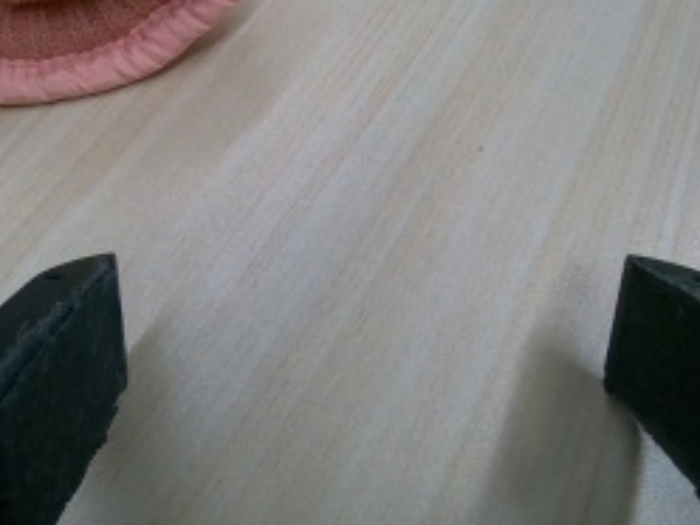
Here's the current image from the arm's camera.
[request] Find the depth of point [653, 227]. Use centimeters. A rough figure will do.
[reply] 12 cm
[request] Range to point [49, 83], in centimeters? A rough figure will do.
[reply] 12 cm
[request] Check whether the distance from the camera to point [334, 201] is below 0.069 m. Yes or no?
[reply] No
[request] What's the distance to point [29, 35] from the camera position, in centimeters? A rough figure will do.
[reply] 12 cm
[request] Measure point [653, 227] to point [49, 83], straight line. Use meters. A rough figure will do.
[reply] 0.12 m
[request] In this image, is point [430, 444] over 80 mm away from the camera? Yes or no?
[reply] Yes
